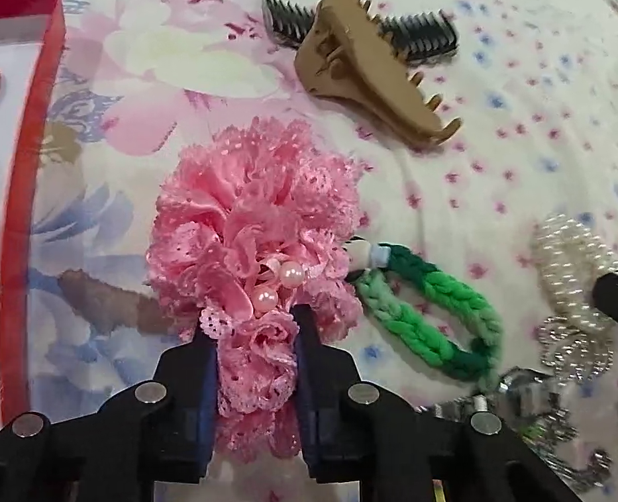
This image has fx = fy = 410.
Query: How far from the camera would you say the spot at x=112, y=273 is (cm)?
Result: around 13.2 cm
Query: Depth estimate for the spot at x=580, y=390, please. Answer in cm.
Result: around 16.9 cm
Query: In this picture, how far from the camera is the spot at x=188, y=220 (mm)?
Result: around 110 mm
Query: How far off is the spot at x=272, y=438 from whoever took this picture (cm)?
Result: around 10.2 cm
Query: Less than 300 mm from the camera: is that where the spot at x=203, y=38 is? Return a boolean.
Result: true
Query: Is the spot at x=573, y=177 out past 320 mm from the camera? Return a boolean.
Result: false
